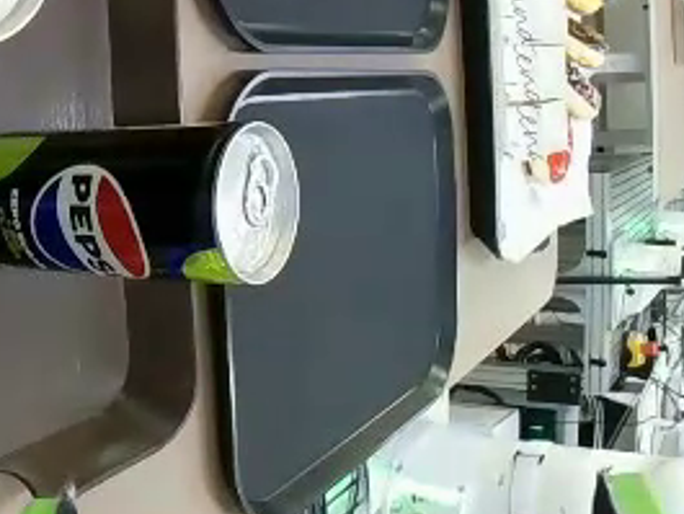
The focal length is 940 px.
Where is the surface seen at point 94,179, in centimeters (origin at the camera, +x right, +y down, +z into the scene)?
(-7.9, -2.4, 29.0)

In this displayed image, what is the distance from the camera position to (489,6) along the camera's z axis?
0.767 m

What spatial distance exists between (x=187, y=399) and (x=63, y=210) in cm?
15.3

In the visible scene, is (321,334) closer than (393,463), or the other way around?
(321,334)

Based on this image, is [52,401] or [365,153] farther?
[365,153]

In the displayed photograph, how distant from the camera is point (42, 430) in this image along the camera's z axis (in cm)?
37.2

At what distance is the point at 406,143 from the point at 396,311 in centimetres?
12.5

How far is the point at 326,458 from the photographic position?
600mm

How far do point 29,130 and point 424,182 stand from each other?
0.415 meters

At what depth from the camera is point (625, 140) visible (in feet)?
8.233

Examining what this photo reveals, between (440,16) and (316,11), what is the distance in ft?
0.662

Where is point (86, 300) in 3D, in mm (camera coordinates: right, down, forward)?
(-109, 19, 392)

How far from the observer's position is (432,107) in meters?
0.733

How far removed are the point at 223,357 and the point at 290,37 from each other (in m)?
0.191

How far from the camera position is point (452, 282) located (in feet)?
2.579

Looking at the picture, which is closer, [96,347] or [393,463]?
[96,347]

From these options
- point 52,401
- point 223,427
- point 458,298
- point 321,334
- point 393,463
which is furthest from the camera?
point 393,463

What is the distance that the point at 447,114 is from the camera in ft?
2.451

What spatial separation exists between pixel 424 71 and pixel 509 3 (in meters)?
0.123

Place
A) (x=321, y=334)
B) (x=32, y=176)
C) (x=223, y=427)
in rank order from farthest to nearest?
(x=321, y=334), (x=223, y=427), (x=32, y=176)

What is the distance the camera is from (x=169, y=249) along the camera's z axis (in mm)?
284

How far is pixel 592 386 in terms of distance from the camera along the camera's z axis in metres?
2.758

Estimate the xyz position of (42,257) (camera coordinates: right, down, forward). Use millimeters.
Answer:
(-103, 1, 313)
